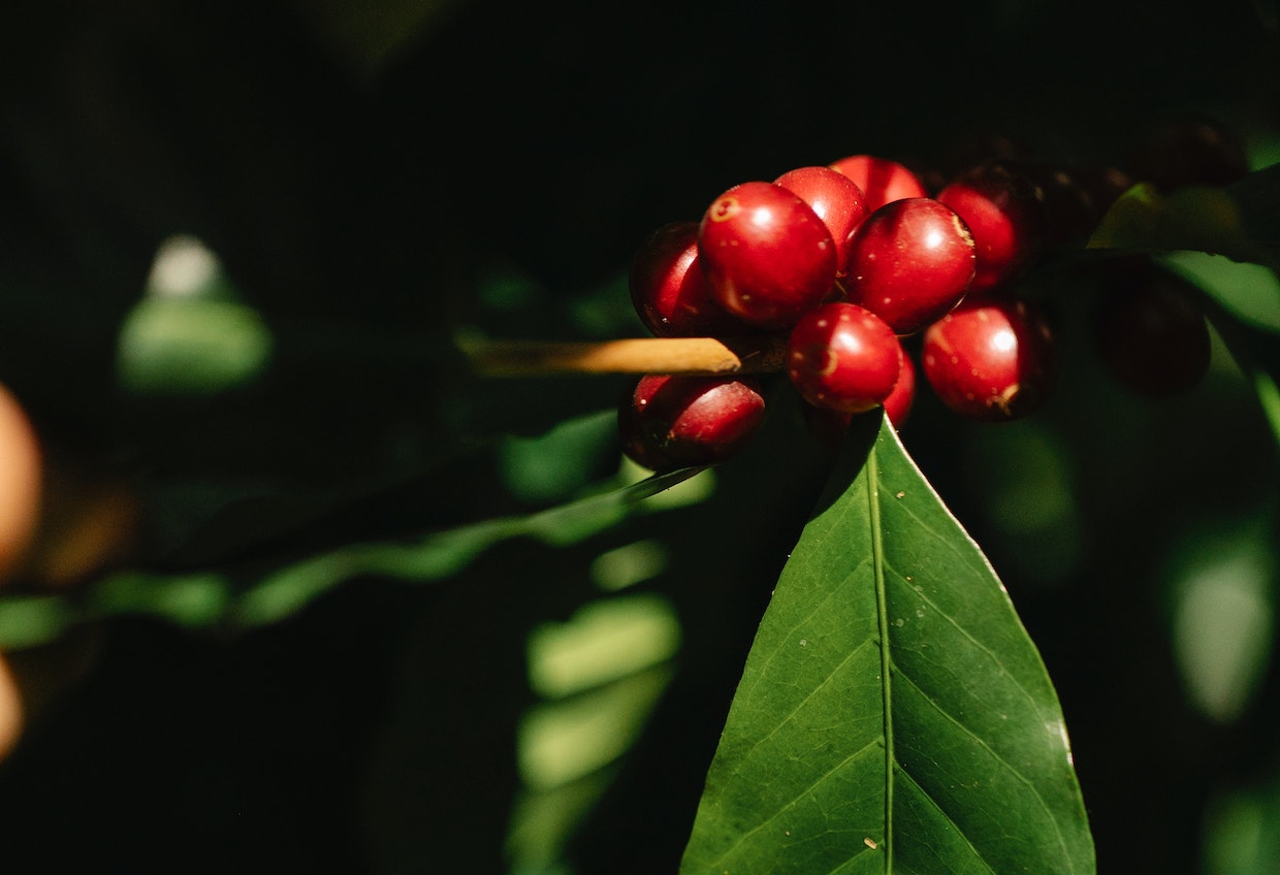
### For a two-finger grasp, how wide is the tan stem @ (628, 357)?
~0.3 centimeters.

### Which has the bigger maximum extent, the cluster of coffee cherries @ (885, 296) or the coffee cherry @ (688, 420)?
The cluster of coffee cherries.

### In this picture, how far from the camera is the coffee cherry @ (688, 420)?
~12.8 centimeters.

